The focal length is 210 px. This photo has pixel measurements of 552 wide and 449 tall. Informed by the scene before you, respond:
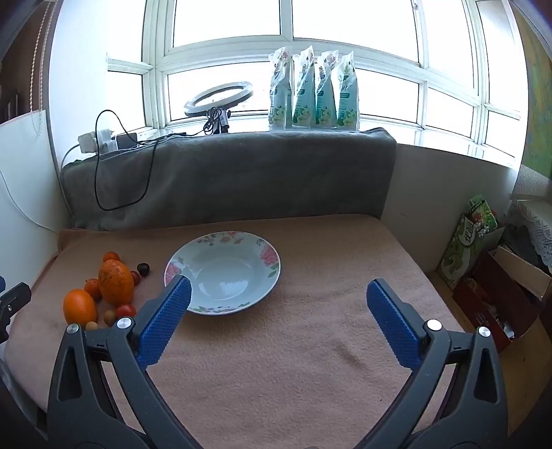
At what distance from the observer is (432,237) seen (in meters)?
0.542

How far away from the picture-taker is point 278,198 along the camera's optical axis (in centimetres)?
42.7

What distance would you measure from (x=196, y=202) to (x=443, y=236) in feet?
2.403

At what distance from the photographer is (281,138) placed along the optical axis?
369mm

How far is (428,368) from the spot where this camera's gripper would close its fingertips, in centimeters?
10.0

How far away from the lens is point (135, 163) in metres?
0.352

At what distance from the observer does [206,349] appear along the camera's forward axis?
0.213m

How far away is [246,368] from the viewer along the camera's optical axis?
7.65 inches

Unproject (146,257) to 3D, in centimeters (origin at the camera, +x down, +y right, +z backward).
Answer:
(7.9, -26.2, -36.2)

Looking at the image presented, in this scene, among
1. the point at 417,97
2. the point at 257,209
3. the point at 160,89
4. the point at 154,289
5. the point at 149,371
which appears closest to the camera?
the point at 149,371

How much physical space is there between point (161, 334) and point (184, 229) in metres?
0.388

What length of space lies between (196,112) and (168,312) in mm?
642

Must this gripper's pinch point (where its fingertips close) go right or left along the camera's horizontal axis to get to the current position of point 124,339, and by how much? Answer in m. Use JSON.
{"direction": "left", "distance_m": 0.055}

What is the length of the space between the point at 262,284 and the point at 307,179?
22.1cm

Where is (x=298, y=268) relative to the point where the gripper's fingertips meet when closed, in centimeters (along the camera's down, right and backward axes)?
(4.7, 3.3, -21.1)

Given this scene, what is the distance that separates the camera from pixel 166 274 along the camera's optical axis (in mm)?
289

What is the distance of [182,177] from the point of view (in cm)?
36.8

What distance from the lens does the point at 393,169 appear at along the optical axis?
15.82 inches

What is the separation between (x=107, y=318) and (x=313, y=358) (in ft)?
0.969

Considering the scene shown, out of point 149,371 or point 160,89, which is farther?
point 160,89

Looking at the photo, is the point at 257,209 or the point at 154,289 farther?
the point at 257,209

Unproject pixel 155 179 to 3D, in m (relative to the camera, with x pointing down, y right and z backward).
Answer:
(-0.077, -0.244, -0.370)

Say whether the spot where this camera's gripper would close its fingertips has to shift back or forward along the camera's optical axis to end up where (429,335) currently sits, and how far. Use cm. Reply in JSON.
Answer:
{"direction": "back", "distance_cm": 7.4}

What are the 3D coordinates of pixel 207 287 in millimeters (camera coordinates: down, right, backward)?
(108, -108, -305)

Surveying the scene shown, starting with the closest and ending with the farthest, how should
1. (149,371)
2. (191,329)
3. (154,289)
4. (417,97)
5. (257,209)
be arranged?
(149,371) → (191,329) → (154,289) → (257,209) → (417,97)

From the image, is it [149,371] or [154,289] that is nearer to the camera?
[149,371]

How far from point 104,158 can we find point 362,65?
125.1 centimetres
